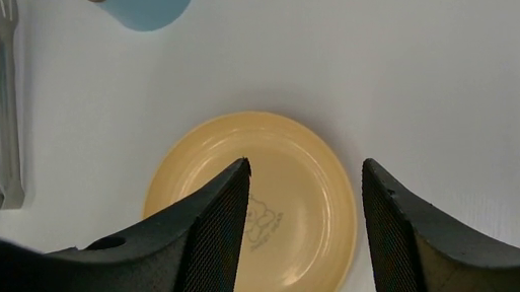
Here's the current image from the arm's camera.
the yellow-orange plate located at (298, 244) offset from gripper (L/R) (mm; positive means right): -9
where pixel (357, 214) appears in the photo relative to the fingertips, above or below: below
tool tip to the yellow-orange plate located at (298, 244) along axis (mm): 57
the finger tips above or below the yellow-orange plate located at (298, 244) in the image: above
